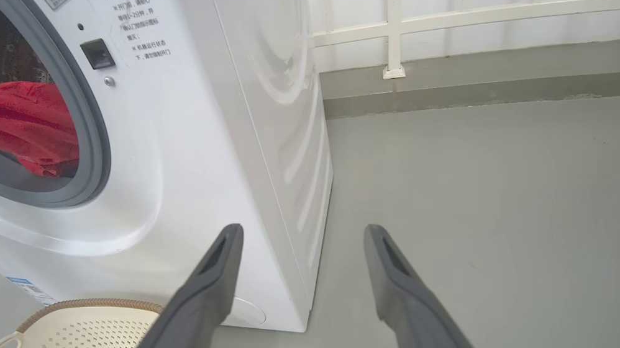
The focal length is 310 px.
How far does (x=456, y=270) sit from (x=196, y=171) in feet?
1.52

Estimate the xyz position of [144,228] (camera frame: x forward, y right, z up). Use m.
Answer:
(0.351, -0.198, -0.065)

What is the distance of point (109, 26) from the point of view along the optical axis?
0.20m

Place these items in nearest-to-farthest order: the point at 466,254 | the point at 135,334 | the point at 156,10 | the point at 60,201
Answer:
the point at 156,10
the point at 60,201
the point at 135,334
the point at 466,254

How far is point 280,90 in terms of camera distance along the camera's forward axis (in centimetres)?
37.2

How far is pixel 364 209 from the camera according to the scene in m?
0.67

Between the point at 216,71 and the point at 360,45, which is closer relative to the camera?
the point at 216,71

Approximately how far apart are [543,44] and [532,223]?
2.376ft

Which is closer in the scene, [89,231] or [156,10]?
[156,10]

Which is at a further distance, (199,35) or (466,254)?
(466,254)

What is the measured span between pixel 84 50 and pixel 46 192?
0.797ft

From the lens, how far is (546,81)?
846 mm

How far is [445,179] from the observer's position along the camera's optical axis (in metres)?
0.70

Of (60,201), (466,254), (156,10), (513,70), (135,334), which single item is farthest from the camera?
(513,70)

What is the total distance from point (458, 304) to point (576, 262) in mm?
208

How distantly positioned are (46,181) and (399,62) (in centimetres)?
92.6

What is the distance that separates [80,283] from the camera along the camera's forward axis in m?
0.48

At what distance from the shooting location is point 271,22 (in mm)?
343

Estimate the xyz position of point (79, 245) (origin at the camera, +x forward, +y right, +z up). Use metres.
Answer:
(0.416, -0.336, -0.105)

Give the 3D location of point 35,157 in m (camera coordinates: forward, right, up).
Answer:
(0.360, -0.348, 0.021)

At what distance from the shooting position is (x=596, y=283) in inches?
18.29

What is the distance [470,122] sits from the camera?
0.85 m

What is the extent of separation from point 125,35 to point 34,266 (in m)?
0.49
